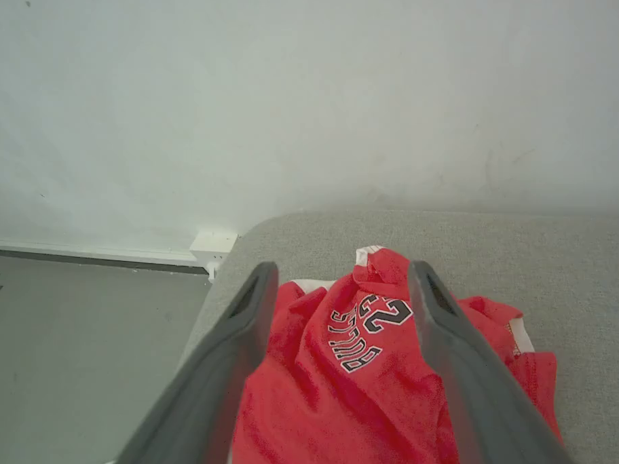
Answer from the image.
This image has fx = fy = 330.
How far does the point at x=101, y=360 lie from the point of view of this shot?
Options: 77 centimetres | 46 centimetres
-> 77 centimetres
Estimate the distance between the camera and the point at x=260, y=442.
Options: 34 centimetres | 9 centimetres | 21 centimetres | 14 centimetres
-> 21 centimetres
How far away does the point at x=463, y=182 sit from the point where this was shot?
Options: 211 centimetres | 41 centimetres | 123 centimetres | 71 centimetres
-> 41 centimetres
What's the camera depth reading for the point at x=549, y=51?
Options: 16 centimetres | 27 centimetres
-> 27 centimetres
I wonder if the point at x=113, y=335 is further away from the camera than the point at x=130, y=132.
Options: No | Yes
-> Yes
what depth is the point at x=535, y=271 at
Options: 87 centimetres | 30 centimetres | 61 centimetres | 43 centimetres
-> 30 centimetres
